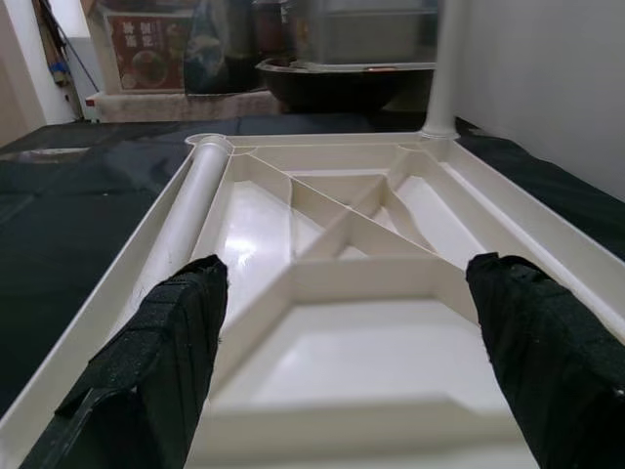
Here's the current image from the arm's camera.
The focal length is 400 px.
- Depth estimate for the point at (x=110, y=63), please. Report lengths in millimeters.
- 1034 mm
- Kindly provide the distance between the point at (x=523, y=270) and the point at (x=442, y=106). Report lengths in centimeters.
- 44.8 cm
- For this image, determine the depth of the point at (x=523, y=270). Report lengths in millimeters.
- 86 mm
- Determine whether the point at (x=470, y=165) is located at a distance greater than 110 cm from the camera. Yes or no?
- no
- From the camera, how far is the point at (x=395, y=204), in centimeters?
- 35.4 cm
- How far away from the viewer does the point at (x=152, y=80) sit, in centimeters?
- 105.5 cm
